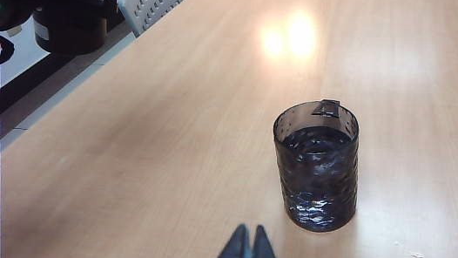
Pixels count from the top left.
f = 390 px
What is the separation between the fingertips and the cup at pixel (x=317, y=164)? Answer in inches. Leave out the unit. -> 9.5
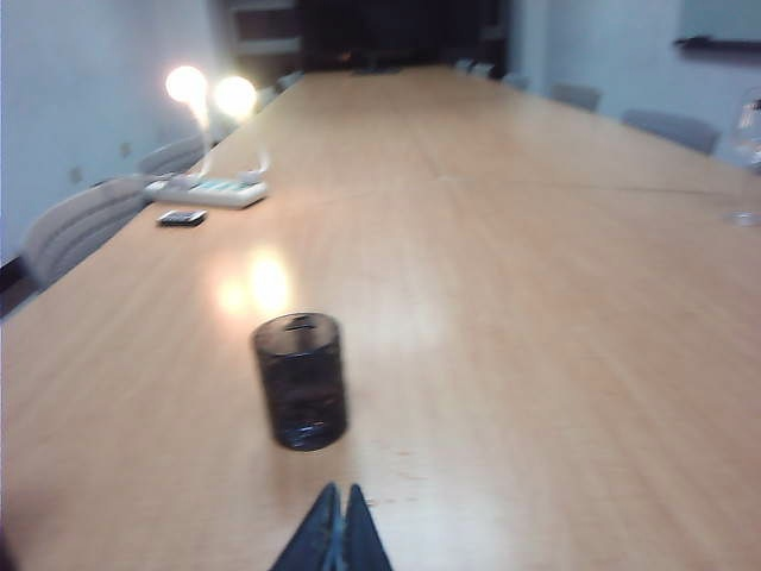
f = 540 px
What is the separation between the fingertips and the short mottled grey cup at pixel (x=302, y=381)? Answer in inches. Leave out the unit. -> 13.9
